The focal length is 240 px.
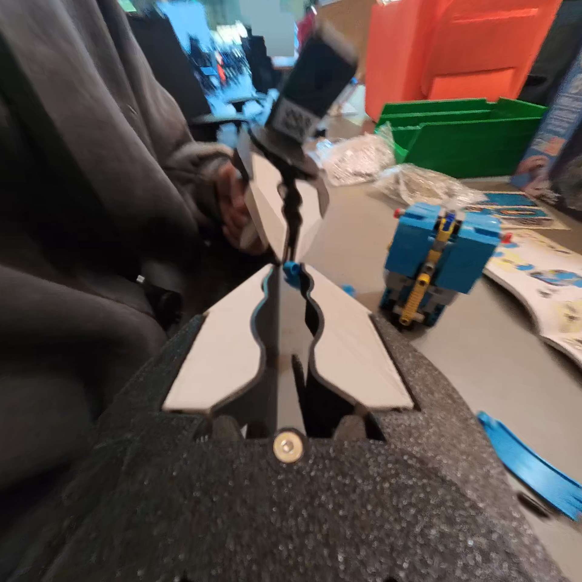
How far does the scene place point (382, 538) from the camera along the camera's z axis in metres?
0.04

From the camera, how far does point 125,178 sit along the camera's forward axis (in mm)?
190

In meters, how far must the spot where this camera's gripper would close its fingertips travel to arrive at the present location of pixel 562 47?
1.38

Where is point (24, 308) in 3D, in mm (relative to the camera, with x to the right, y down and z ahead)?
(-123, 8, 113)

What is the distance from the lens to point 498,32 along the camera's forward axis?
0.51 metres

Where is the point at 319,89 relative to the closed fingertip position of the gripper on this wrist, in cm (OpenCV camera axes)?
(2.4, -15.0, 4.9)

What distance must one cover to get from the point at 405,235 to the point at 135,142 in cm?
22.9

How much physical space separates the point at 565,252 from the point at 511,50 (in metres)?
0.54

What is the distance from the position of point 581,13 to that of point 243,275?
1.45 metres

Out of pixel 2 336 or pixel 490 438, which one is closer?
pixel 2 336

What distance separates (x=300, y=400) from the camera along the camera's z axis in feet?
0.67

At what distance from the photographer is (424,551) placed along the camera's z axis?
0.127 ft

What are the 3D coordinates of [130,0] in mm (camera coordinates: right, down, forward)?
(-2380, -4300, 3614)

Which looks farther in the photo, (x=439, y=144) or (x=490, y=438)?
(x=439, y=144)

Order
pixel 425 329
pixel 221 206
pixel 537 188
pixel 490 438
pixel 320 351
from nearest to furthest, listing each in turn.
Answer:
pixel 320 351 < pixel 490 438 < pixel 425 329 < pixel 221 206 < pixel 537 188

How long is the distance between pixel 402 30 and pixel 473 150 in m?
0.38

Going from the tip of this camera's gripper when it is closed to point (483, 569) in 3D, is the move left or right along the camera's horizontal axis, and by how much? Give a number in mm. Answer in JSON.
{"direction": "right", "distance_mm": 30}

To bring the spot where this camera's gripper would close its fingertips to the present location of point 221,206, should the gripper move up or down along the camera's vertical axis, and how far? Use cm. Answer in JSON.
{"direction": "up", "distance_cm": 7.8}

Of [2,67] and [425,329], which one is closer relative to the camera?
[2,67]

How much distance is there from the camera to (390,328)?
0.09 metres

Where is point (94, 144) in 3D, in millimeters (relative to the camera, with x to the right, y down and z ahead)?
(-132, -99, 165)

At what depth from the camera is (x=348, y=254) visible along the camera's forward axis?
0.34 m

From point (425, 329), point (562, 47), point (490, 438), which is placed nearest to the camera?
point (490, 438)

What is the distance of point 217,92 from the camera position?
3.86 meters

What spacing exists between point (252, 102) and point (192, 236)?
1404mm

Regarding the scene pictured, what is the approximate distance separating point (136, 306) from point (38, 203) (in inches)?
3.94

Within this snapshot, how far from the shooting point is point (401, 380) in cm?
7.0
